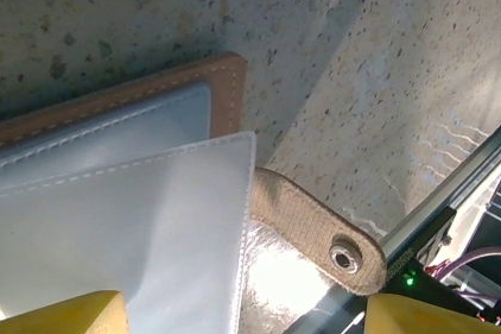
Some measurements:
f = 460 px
<question>Compute the lateral displacement of the wallet at (97, 207) from the center of the fingertips. Use metres.</question>
<answer>0.028 metres to the left</answer>
<question>Give the straight-line distance between the tan strap at (322, 237) and the tool tip. Use metres.</question>
<answer>0.040 metres</answer>
<question>how far do I still have to push forward to be even with the wallet at (97, 207)
Use metres.</question>
<answer>0.006 metres</answer>
